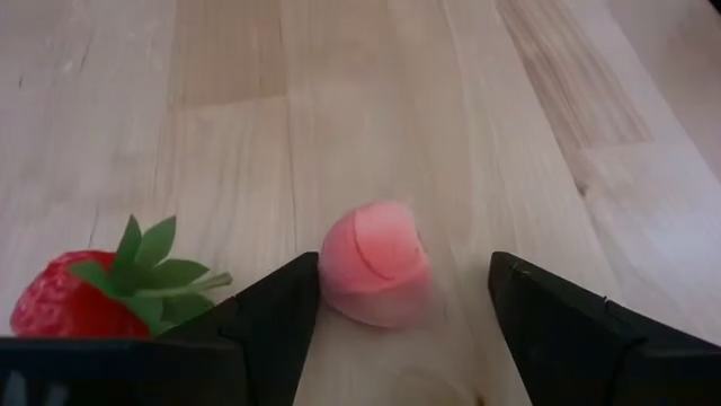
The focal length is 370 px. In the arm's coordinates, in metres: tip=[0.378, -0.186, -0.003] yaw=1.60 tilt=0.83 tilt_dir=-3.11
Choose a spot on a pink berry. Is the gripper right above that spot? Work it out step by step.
Pink berry: pixel (375, 262)
Going straight down, the gripper lands at: (397, 270)
Error right in the image ≈ -0.007 m
Error up in the image ≈ -0.007 m, after correcting for the viewing angle (in raw pixels, the point is above the landing spot)
Image right, in the arm's axes = (cos(yaw), sin(yaw)) = (cos(1.60), sin(1.60)) = (-0.029, 1.000)
Image up, in the arm's axes = (-sin(yaw), cos(yaw)) = (-1.000, -0.029)
Move = error right · image right + error up · image up = -0.007 · (-0.029, 1.000) + (-0.007) · (-1.000, -0.029) = (0.007, -0.007) m
Goal = tip + move = (0.378, -0.186) + (0.007, -0.007) = (0.385, -0.193) m
Distance to move = √(0.007² + (-0.007)²) = 0.010 m
Lined up (within 0.02 m)? 0.010 < 0.02, so yes
